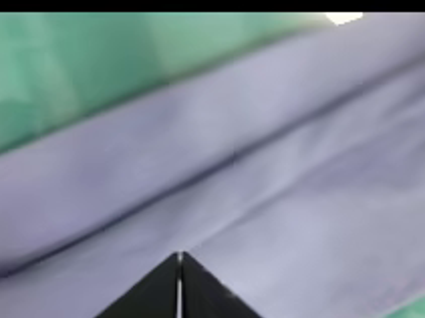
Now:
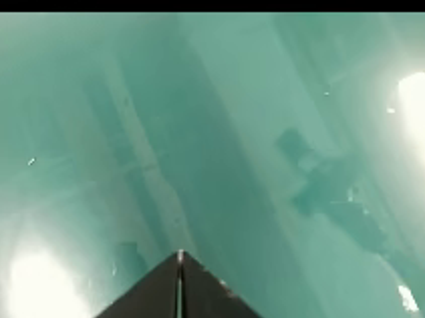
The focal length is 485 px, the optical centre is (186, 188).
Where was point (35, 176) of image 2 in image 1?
out of view
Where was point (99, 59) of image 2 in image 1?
out of view
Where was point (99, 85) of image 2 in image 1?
out of view
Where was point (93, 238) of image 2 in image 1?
out of view
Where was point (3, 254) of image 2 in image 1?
out of view
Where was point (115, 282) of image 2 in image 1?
out of view
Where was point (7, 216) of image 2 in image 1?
out of view
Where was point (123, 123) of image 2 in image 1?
out of view
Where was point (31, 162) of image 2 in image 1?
out of view
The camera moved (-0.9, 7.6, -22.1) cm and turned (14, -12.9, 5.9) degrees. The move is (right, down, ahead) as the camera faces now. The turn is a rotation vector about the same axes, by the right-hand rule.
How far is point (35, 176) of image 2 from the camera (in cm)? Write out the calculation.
Same point in image 1: out of view, so can't triangulate
Depth by eye ≈ 43.9 cm
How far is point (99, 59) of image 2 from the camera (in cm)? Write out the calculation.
Same point in image 1: out of view, so can't triangulate
Depth by eye ≈ 44.7 cm
